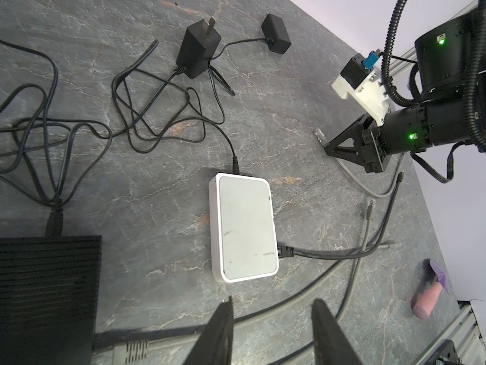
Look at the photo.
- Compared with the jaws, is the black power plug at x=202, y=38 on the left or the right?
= left
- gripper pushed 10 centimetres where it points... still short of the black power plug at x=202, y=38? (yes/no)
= yes
